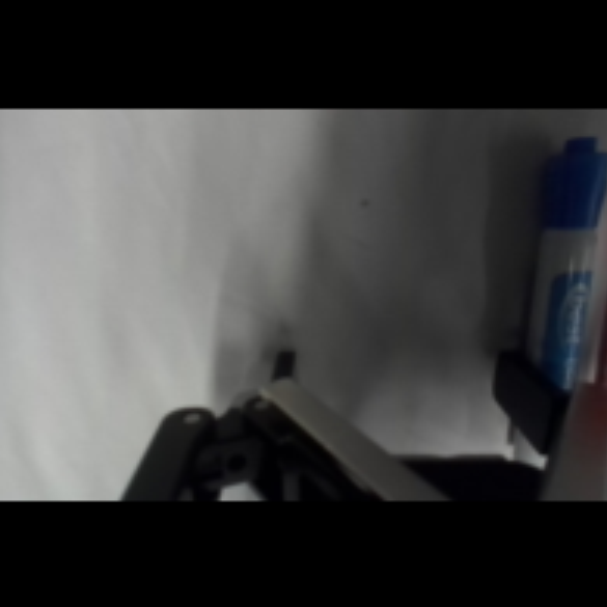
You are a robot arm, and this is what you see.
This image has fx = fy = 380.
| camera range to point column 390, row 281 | 14.1 centimetres. |
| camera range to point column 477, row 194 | 13.2 centimetres. |
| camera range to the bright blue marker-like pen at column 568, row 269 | 12.8 centimetres. |
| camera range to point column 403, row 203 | 13.5 centimetres. |
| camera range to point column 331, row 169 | 13.4 centimetres. |
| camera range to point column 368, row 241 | 13.9 centimetres. |
